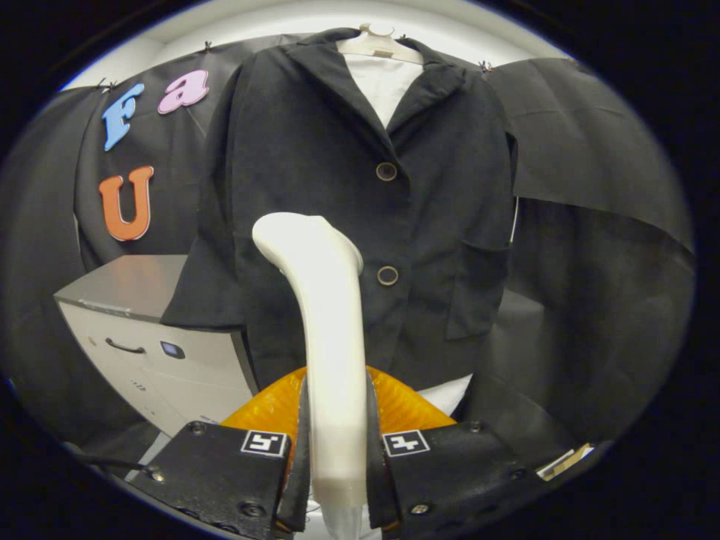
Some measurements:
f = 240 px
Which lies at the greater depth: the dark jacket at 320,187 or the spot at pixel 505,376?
Probably the spot at pixel 505,376.
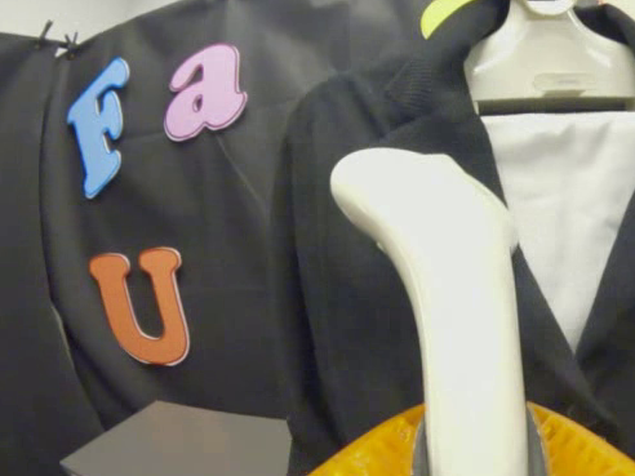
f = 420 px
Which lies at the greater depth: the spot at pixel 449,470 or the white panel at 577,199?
Probably the white panel at 577,199.
